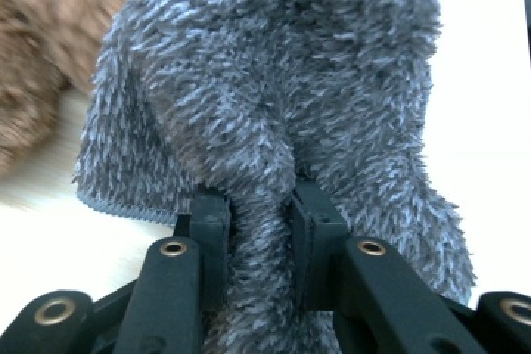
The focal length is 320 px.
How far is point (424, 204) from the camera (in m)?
0.09
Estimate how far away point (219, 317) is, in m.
0.08
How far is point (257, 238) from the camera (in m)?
0.09
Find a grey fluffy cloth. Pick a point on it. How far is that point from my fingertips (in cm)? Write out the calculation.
Where the fingertips would meet: at (250, 195), depth ≈ 11.2 cm
Grey fluffy cloth: at (257, 92), depth ≈ 8.4 cm
Ahead = object depth - fingertip depth = 8.4 - 11.2 = -2.8 cm
Right of the fingertips ≈ 0.0 cm
Down from the fingertips ≈ -2.9 cm
Straight-line distance = √(ahead² + right² + down²) = √((-2.8)² + 0.0² + (-2.9)²) = 4.0 cm
